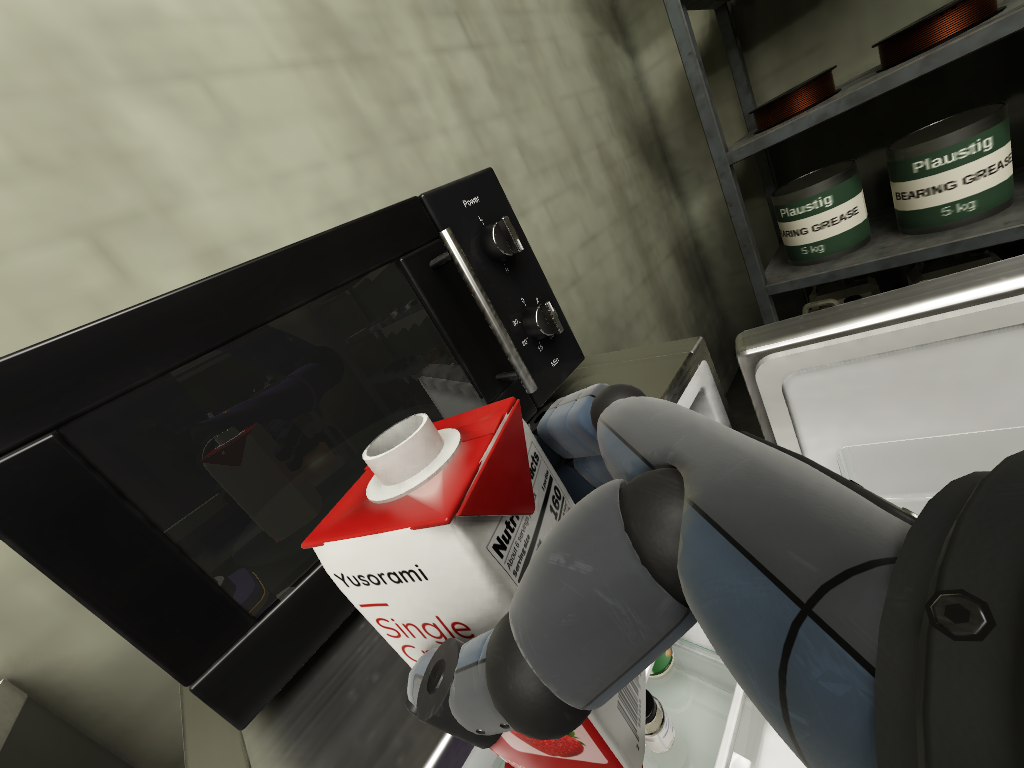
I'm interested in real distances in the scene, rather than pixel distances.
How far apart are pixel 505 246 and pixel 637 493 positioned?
0.380m

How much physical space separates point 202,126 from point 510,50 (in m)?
0.812

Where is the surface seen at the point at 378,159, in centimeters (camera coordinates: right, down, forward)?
(-25.8, -43.4, 77.2)

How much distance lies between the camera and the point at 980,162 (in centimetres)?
89.6

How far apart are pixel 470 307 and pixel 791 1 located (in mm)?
1564

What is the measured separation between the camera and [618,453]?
0.090 m

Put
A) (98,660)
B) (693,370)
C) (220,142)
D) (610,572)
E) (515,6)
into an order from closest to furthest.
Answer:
1. (610,572)
2. (693,370)
3. (98,660)
4. (220,142)
5. (515,6)

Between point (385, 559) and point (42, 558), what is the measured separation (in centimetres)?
24.3

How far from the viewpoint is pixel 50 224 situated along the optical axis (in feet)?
1.580

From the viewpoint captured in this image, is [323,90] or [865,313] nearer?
[865,313]

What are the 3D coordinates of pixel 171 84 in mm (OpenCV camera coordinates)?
(-487, -428, 571)

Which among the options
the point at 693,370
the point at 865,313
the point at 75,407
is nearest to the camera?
the point at 75,407

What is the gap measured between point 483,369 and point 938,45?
122.6 cm

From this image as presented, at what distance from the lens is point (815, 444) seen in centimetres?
40.6

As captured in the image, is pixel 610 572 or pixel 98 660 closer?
pixel 610 572

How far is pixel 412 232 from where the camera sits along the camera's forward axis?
368 mm

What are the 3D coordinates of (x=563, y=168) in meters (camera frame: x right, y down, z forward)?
(0.149, -0.622, 1.152)

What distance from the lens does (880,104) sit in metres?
1.186

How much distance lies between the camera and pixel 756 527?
0.169 feet

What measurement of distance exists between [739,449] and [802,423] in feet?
1.380

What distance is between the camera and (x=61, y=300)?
0.482 meters

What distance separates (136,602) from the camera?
229 mm

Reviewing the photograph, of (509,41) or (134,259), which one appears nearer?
(134,259)
